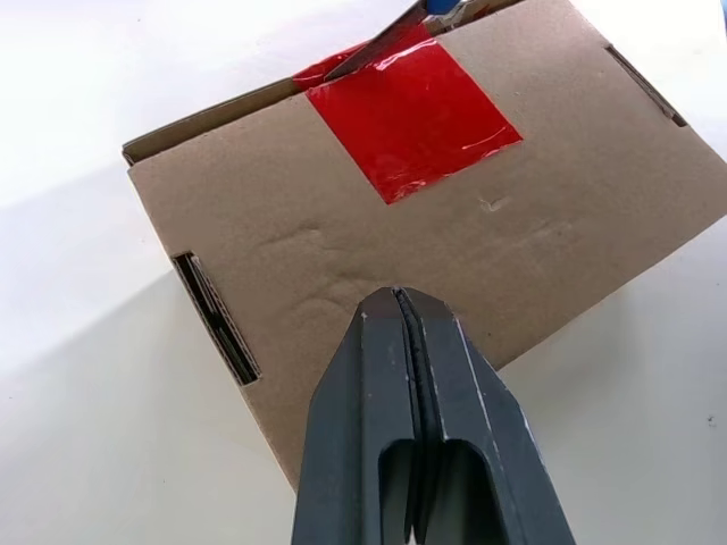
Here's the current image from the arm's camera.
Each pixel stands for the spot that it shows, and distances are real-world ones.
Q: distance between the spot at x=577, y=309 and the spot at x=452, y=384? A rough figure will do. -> Approximately 0.06 meters.
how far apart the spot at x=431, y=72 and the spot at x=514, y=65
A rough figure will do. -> Approximately 0.03 meters.
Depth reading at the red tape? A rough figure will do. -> Approximately 0.13 meters.
